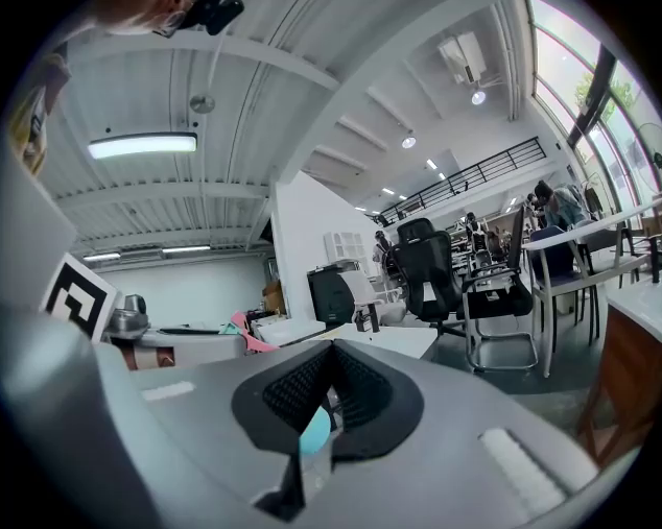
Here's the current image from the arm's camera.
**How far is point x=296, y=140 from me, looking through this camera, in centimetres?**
~146 cm.

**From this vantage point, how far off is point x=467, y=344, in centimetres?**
~77 cm.

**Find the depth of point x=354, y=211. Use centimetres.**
~435 cm.

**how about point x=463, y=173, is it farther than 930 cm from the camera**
Nope.

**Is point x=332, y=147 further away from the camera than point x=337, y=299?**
Yep.

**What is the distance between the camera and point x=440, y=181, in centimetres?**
~456 cm.

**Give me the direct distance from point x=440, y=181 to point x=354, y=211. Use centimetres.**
~354 cm.

